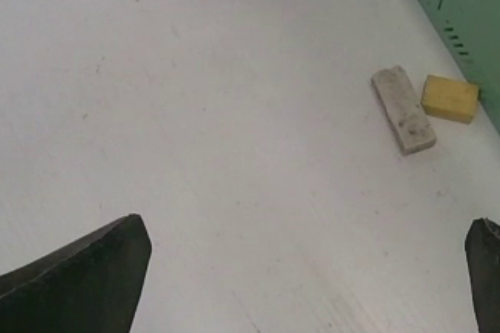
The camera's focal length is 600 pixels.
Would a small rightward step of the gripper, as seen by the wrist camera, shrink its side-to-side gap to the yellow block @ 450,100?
yes
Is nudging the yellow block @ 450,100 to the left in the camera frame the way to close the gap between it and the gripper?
yes
